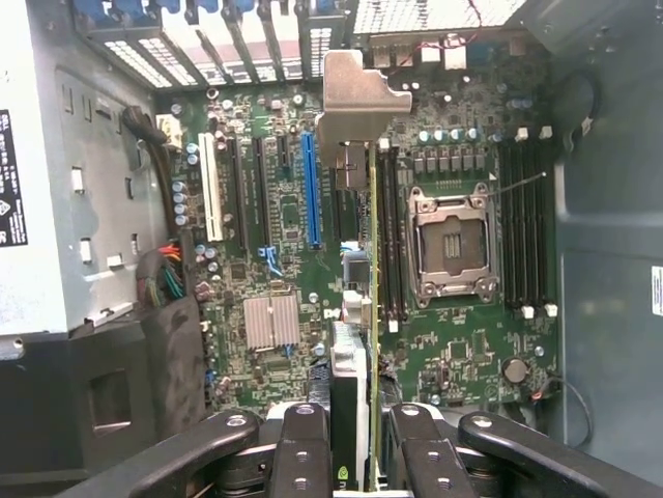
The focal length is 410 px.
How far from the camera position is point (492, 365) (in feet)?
1.175

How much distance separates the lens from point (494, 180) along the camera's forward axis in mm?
345

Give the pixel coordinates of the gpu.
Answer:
(350,383)

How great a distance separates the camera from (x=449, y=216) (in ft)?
1.127

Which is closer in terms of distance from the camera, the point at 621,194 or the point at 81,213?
the point at 81,213

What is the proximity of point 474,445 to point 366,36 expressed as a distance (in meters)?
0.292

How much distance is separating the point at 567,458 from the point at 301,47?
265 mm

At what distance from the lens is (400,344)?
354mm

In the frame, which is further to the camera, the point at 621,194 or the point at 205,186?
the point at 205,186

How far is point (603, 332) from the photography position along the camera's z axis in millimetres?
301

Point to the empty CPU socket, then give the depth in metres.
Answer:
(450, 244), 0.346 metres

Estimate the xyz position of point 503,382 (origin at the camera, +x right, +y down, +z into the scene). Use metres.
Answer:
(0.154, 0.114, 0.360)

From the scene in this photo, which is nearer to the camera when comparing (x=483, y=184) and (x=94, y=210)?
(x=94, y=210)

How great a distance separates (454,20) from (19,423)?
1.176ft

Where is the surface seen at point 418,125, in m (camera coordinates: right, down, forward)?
(0.073, -0.107, 0.339)

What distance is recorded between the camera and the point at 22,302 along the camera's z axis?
197 mm

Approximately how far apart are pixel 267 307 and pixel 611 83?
30.0 cm

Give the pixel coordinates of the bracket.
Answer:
[358,92]

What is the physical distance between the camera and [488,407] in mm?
364

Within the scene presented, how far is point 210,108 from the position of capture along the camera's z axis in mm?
334
